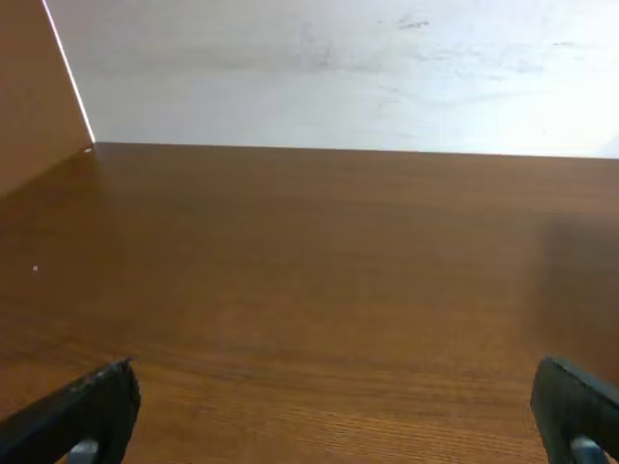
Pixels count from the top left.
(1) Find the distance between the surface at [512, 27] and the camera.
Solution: 49.1 centimetres, roughly.
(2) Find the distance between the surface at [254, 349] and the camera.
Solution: 32.4 centimetres, roughly.
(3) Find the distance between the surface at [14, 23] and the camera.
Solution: 59.2 centimetres, roughly.
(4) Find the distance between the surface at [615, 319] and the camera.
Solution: 31.3 centimetres, roughly.
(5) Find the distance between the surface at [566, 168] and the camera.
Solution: 52.6 centimetres, roughly.
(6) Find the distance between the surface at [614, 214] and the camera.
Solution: 43.0 centimetres, roughly.
